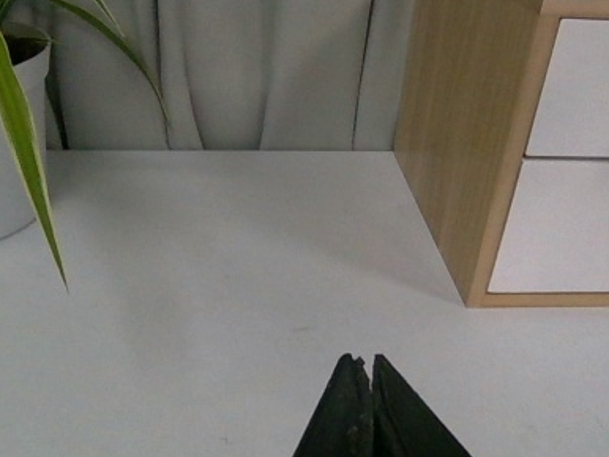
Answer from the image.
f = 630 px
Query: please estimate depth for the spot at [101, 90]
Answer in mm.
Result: 595
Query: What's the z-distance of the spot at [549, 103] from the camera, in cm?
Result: 35.5
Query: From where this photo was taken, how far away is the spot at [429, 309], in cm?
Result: 43.6
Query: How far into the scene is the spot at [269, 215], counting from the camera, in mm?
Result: 545
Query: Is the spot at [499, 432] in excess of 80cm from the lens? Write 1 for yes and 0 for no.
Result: 0
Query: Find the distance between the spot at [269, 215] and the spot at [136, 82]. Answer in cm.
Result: 18.5
